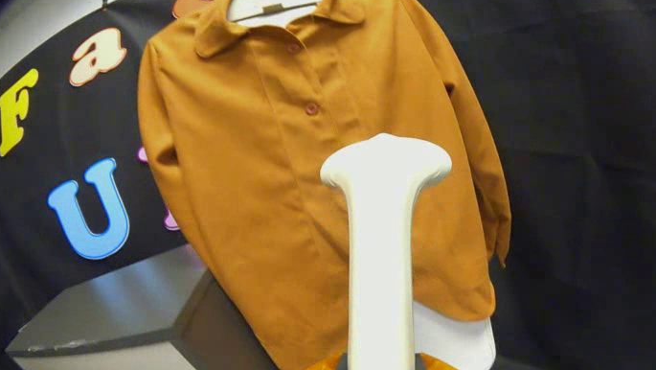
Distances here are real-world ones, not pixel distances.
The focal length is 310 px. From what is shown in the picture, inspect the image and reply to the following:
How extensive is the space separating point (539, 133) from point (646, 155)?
0.284 m

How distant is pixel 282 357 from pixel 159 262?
0.914 feet

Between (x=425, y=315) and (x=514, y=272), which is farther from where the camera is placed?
(x=514, y=272)

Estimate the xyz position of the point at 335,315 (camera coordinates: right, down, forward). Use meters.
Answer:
(0.005, 0.199, 0.385)

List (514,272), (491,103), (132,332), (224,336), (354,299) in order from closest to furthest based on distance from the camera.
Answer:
(354,299) < (132,332) < (224,336) < (491,103) < (514,272)

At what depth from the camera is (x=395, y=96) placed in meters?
0.386

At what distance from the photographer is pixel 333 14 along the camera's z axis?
1.197 feet

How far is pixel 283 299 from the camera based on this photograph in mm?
377

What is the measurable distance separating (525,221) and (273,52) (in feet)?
2.522

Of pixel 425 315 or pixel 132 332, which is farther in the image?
pixel 425 315

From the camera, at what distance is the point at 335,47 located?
379mm

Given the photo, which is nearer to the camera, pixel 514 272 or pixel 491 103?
pixel 491 103

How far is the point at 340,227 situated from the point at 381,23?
0.325 meters

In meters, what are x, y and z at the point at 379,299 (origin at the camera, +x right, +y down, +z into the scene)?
(0.020, 0.054, 0.121)

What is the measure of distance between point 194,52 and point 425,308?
0.514 metres

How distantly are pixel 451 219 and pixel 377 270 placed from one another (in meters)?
0.297

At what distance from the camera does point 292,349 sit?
0.378 meters

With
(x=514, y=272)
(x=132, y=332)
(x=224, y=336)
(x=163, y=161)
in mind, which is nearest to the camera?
(x=132, y=332)

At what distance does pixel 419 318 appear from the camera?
0.382 meters

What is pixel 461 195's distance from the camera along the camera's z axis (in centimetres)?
39.5

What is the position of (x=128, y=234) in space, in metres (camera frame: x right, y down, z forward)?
(-0.650, 0.151, 0.850)

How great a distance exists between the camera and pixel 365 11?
0.380 meters

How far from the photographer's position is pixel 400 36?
386 mm
